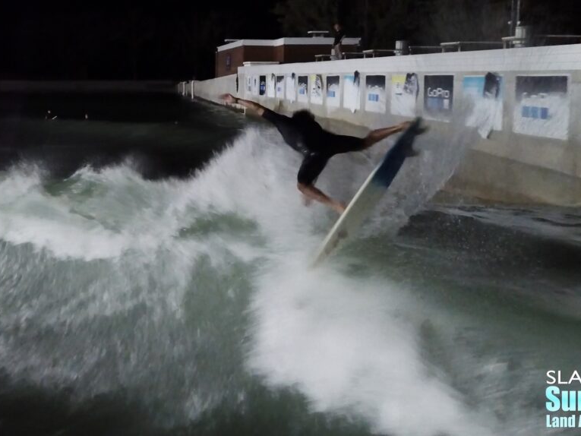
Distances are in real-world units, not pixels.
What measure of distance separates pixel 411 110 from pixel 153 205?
26.4 ft

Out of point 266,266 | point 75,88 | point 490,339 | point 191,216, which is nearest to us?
point 490,339

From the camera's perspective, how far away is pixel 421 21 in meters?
53.2

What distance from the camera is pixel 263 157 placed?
44.9 feet

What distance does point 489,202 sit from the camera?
12413 mm

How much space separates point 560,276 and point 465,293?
1.57m

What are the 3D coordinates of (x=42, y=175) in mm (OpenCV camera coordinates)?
(-5709, -990, 17351)

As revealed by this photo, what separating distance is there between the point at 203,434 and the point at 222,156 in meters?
9.96

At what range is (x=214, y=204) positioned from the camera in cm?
1018

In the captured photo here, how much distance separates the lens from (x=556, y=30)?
115 feet

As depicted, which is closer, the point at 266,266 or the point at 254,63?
the point at 266,266

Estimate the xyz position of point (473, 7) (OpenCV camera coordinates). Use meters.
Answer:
(10.08, -11.58, 42.50)

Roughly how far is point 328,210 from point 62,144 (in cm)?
1902

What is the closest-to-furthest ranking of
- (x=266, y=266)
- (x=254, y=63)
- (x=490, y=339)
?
(x=490, y=339) < (x=266, y=266) < (x=254, y=63)

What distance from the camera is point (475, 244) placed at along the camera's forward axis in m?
9.32

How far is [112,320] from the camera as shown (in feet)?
22.4

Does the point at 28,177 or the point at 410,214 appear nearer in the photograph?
the point at 410,214

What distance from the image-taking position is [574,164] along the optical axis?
10.7m

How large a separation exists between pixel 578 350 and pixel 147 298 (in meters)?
3.76

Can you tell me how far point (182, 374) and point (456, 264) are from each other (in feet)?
11.7

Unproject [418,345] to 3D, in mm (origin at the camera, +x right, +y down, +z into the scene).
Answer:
(985, 984, 5942)

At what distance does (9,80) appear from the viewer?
7174 centimetres
